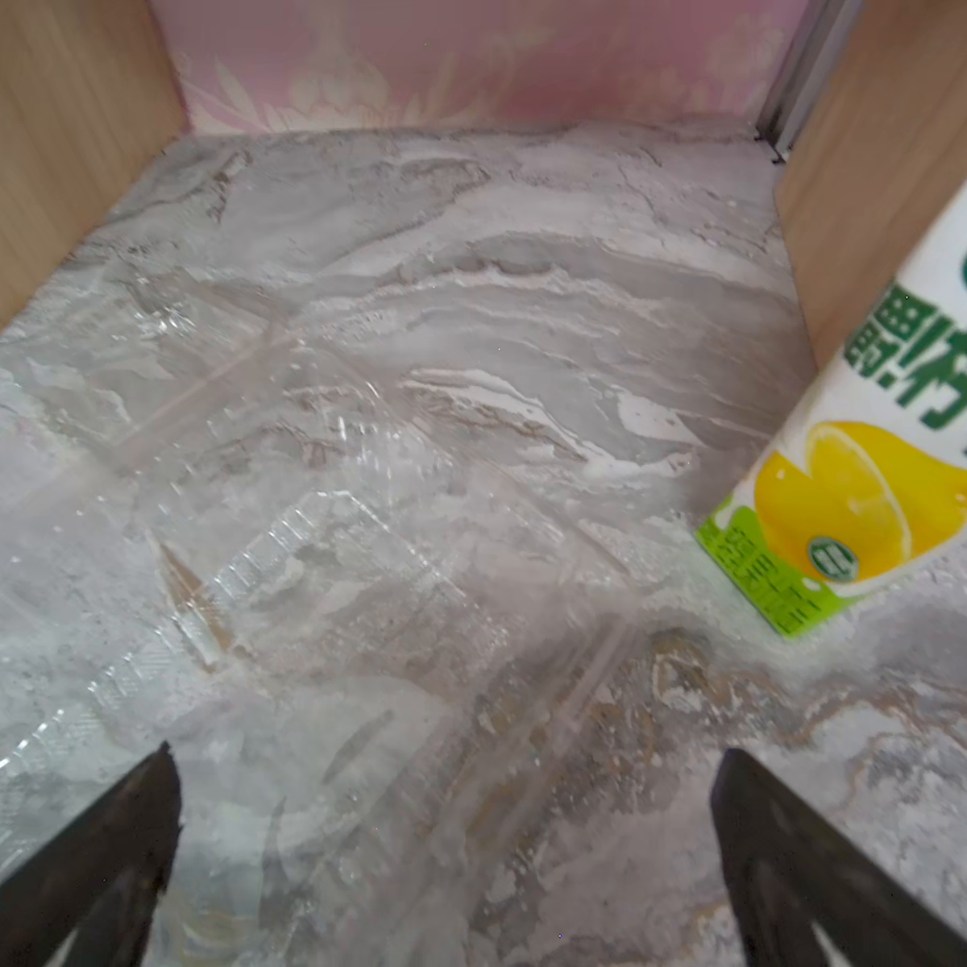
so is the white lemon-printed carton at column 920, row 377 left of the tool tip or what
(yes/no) No
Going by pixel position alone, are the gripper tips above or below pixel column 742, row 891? Above
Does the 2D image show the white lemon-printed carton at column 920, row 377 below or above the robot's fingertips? Above
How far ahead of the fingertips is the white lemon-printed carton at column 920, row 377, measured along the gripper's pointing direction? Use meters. 0.050 meters
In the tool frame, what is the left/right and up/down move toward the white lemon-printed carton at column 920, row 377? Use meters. Right by 0.102 meters, up by 0.054 meters
